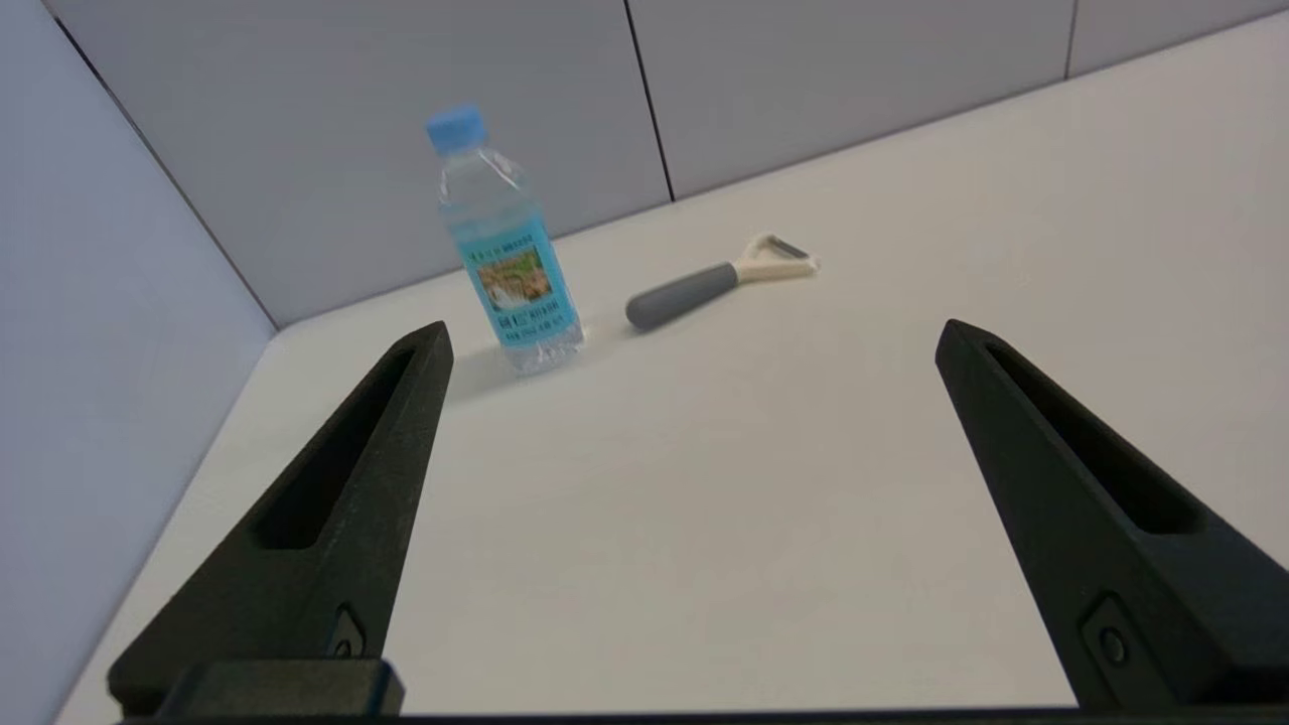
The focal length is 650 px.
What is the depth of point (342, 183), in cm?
56.5
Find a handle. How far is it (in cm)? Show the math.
Location: (669, 300)
Opposite edges: (628, 318), (735, 271)
Size in pixels = √((735 − 628)² + (318 − 271)²) = 117 px
Actual size ≈ 8.6 cm
Distance = focal length × actual size / size in pixels = 650 × 8.6 / 117 = 47.8 cm
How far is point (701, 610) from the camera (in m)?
0.28
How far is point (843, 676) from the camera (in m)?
0.25
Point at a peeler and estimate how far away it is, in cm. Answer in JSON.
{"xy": [771, 260], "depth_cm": 49.6}
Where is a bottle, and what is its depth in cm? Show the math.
Location: (489, 209)
Opposite edges: (445, 111), (559, 362)
Size in pixels = √((559 − 445)² + (362 − 111)²) = 276 px
Actual size ≈ 17.5 cm
Distance = focal length × actual size / size in pixels = 650 × 17.5 / 276 = 41.2 cm
